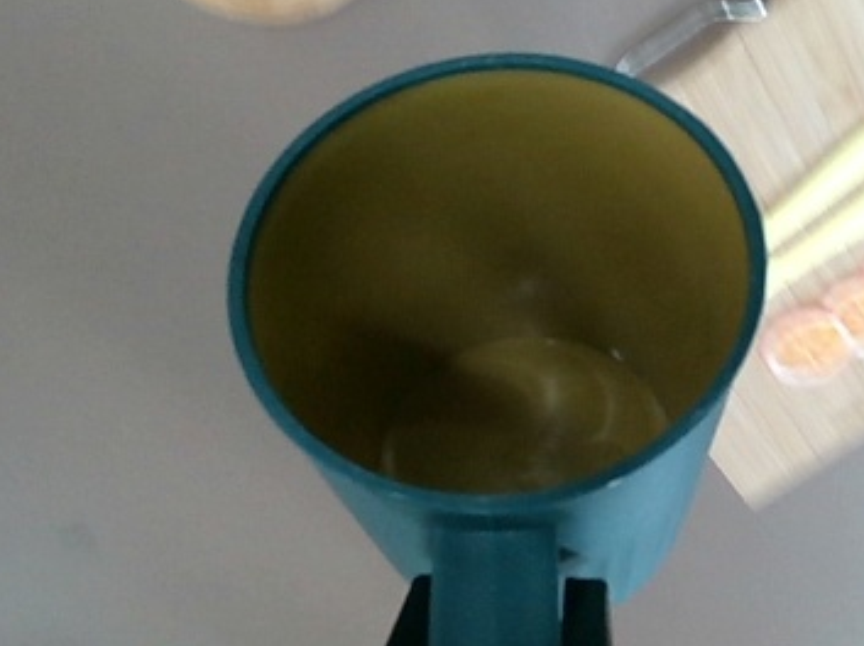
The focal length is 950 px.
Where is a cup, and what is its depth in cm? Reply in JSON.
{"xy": [500, 263], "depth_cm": 20.0}
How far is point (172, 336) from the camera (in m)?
0.55
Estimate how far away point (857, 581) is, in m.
0.82
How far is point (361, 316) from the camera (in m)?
0.18
